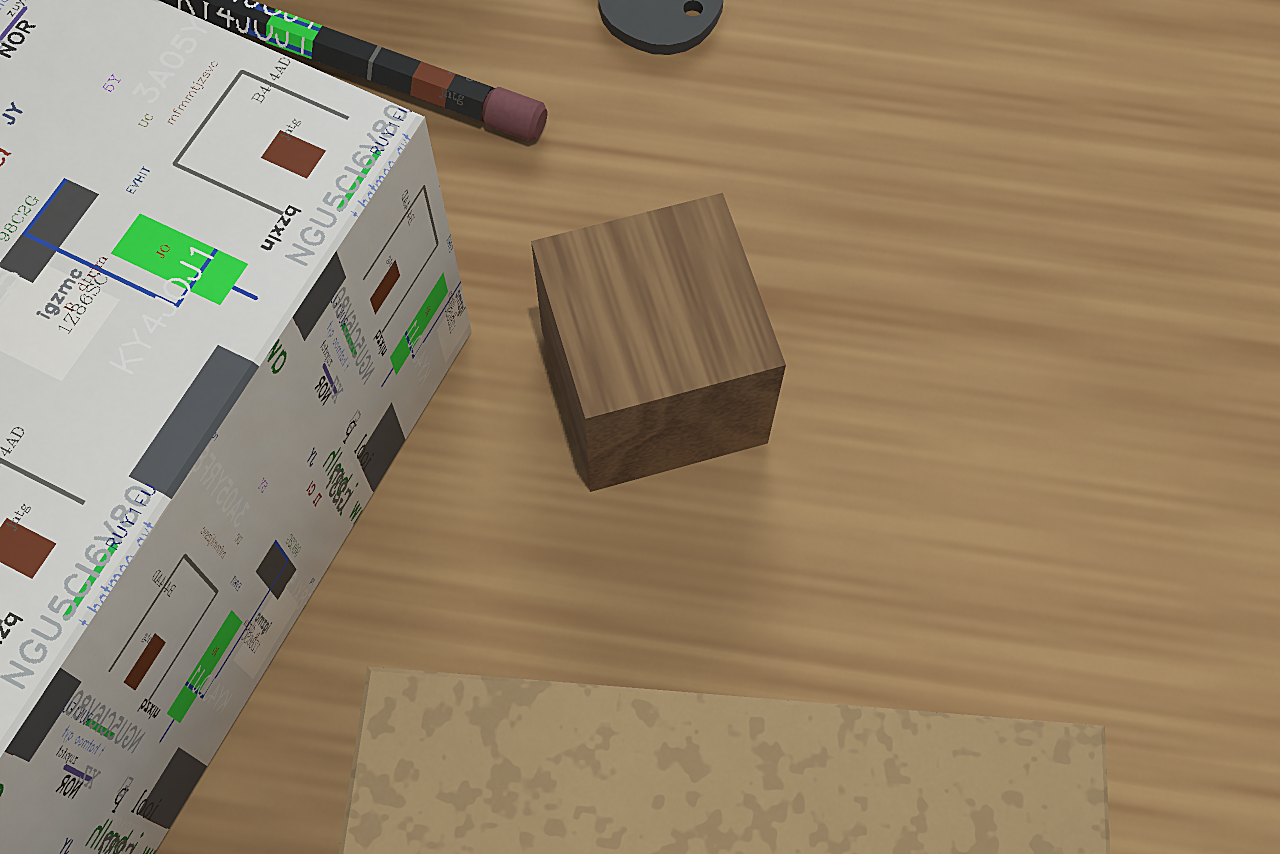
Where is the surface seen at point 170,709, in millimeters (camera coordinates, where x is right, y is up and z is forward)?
(-69, -42, 219)

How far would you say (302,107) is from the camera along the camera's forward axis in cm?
21.1

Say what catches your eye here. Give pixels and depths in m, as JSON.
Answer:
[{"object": "cube", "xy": [658, 340], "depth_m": 0.238}]

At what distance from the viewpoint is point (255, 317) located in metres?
0.198

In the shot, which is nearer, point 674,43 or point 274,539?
point 274,539

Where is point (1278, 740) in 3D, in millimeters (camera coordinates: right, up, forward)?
(106, -52, 247)

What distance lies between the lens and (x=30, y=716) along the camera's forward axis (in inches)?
7.04

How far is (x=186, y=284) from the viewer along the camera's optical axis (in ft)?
0.656

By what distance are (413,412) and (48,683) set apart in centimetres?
9.6

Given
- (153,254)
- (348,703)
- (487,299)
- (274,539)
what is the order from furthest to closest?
(487,299) → (348,703) → (274,539) → (153,254)

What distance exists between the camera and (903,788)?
21.0 centimetres

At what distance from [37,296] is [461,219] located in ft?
0.328

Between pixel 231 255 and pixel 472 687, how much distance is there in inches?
2.75

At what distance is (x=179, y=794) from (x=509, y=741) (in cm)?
6.2

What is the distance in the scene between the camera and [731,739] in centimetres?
21.2

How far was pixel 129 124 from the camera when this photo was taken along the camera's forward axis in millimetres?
210

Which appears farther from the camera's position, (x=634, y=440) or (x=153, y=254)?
(x=634, y=440)

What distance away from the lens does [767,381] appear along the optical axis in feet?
0.790
